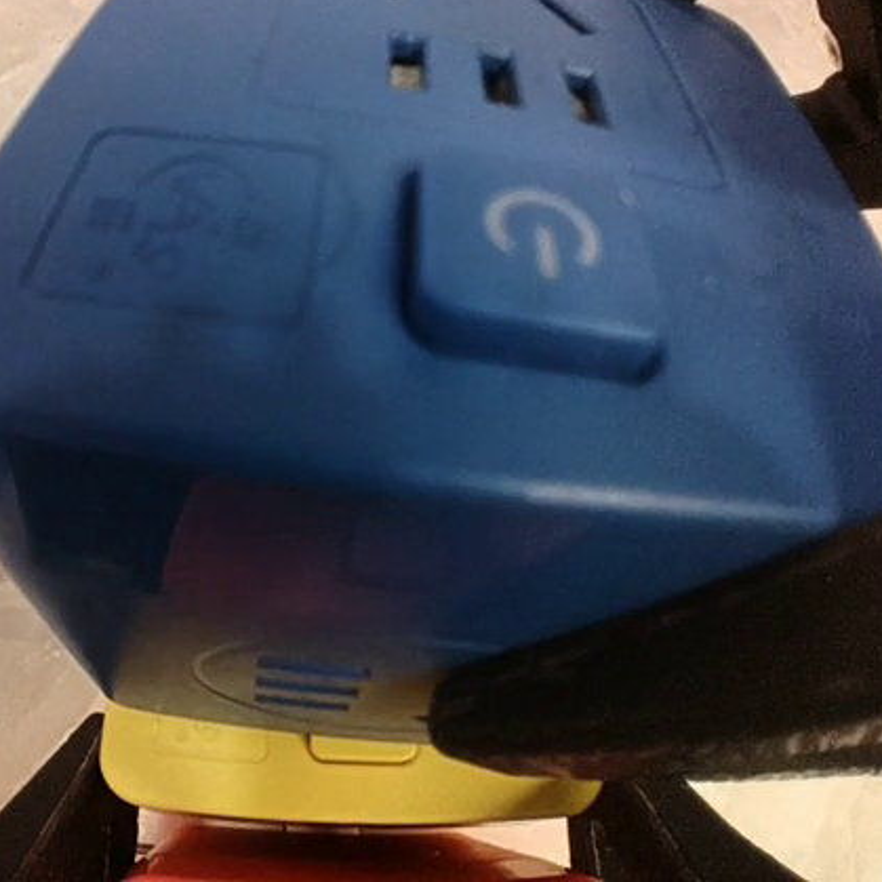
Q1. If this photo is mirrored horizontally, which side of the yellow block near (169, 765) will the blue block near (411, 308) be on, left or right?
A1. Left.

Q2. If the image were rotated by 180 degrees, would the blue block near (411, 308) lie to the right or left of the yellow block near (169, 765)?
A2. Left.

Q3. Is the claim 'the blue block near (411, 308) is nearer the camera than the yellow block near (169, 765)' false?
A3. No.

